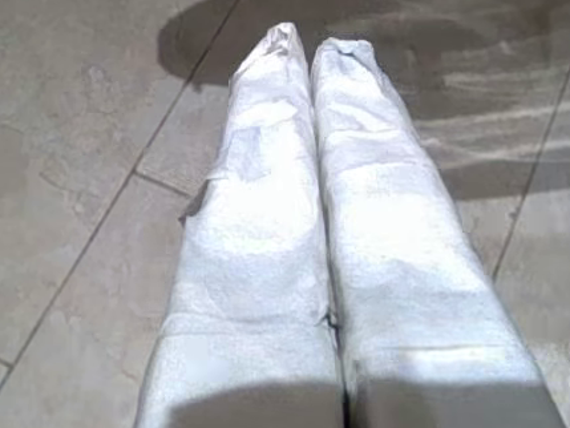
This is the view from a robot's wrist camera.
Guess how far the spot at (488, 153) is from the lens.

Somewhere near 805 millimetres.

Say the depth of the spot at (130, 36).

Close to 865 millimetres.

What distance separates the spot at (105, 269) from the camera?

The depth is 766 millimetres.

Is the spot at (48, 8) more distant from the camera than 1300 millimetres? Write 1 for yes and 0 for no.

0

